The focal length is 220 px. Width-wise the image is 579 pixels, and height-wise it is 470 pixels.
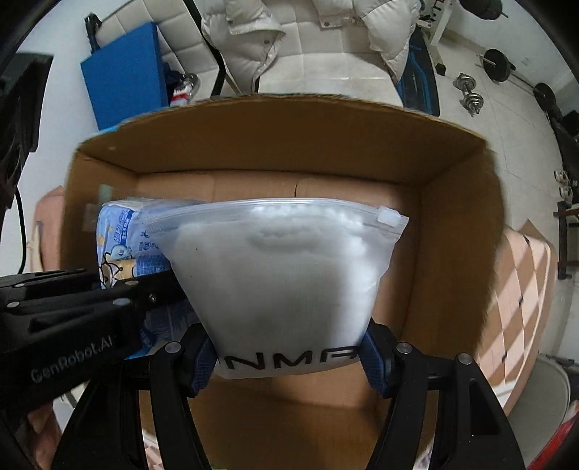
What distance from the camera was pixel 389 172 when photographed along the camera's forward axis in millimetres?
142

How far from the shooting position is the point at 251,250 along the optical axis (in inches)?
3.04

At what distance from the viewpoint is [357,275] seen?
0.082 m

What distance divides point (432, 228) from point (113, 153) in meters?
0.275

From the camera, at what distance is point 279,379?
188 mm

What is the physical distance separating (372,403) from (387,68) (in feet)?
2.360

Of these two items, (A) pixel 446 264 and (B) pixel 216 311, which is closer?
(B) pixel 216 311

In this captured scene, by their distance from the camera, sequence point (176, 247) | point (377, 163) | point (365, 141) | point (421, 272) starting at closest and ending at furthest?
1. point (176, 247)
2. point (365, 141)
3. point (377, 163)
4. point (421, 272)

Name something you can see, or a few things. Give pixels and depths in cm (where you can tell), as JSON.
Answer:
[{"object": "white sofa", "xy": [325, 68], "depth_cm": 46.1}, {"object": "blue pack", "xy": [122, 231], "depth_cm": 11.8}, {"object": "box", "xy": [289, 137], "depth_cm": 12.1}, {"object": "checkered cloth", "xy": [521, 285]}, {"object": "blue panel", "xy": [122, 86]}, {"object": "white puffer jacket", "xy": [246, 32]}]

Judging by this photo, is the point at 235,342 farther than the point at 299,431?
No

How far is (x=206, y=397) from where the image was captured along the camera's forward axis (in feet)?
0.555

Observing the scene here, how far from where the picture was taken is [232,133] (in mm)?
123

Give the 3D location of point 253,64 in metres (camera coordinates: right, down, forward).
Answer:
(-0.097, -0.498, 0.458)

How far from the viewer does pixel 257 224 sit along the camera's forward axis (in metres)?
0.076

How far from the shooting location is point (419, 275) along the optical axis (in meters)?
0.155

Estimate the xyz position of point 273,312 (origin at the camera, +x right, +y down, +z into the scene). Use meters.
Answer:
(-0.006, 0.026, 0.083)

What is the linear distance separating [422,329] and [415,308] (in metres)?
0.021

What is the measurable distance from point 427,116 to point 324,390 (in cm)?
22.8
